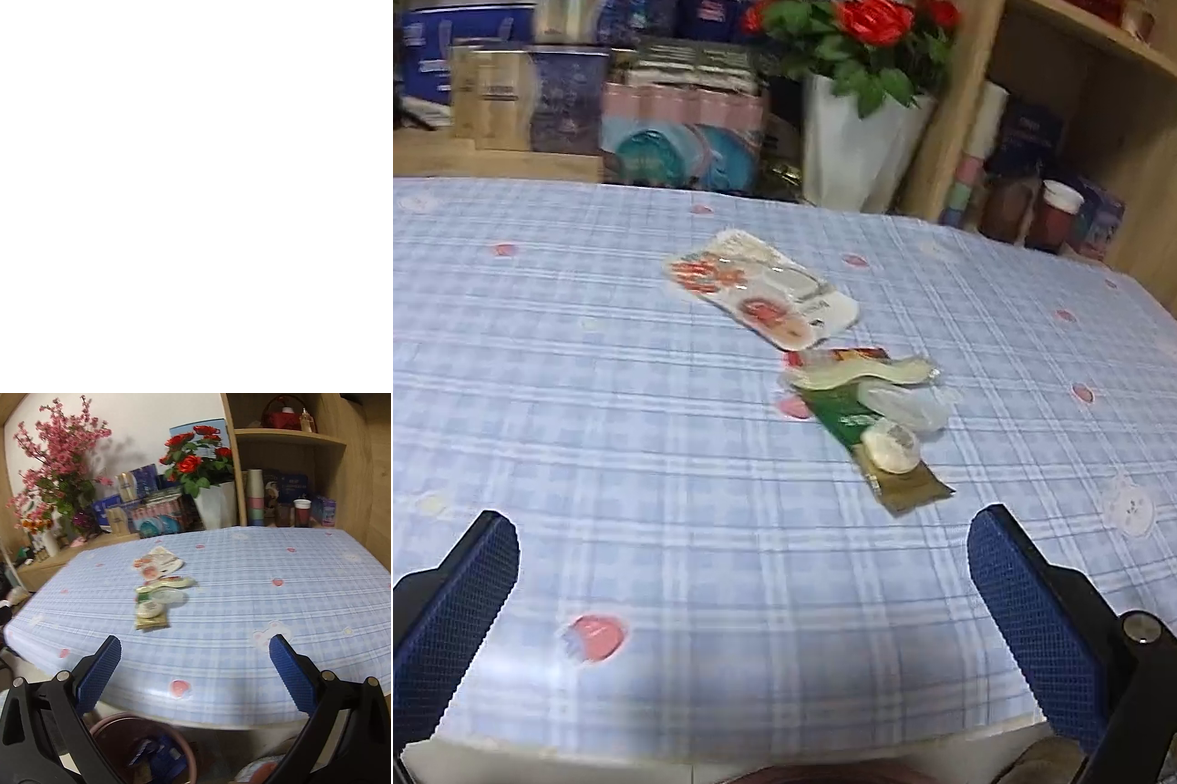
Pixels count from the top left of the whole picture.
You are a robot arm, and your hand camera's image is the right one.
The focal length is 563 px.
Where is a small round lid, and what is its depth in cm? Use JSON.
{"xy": [881, 447], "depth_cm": 32.4}
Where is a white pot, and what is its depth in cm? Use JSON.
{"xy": [860, 152], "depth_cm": 67.1}
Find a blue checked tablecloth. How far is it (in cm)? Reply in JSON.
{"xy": [468, 383], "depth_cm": 34.8}
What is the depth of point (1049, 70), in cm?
86.1
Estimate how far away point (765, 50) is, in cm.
73.4
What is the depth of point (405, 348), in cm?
36.2
